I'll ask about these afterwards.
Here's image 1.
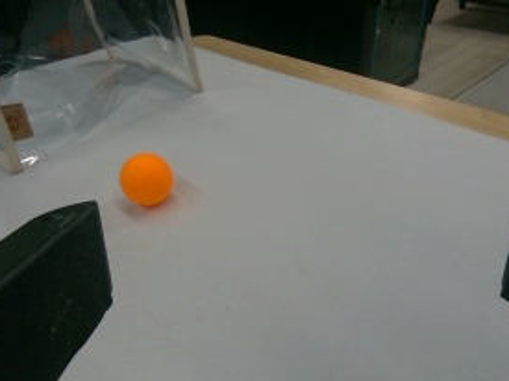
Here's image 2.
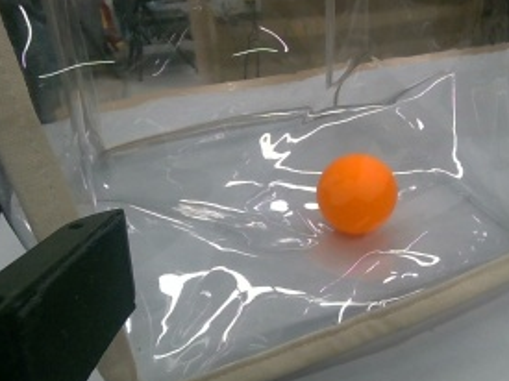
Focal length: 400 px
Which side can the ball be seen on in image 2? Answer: right
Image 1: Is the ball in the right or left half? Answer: left
